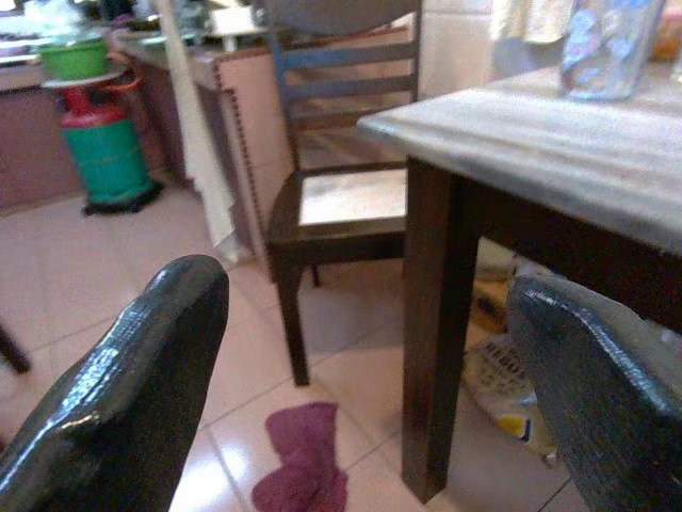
Give me the range from the camera to the spot at (301, 229). [m] Leave out the unit. 0.871
Which is closer: the spot at (562, 398), the spot at (297, 230)? spot at (562, 398)
Range to the spot at (288, 434)? [m] Leave out the unit. 0.968
The spot at (380, 447) is how far from the camera? [m] Leave out the unit. 0.934
what depth is the spot at (632, 366) at
[m] Leave out the unit. 0.064
For this image, determine the depth of the spot at (418, 123). [m] Leave out the unit. 0.431
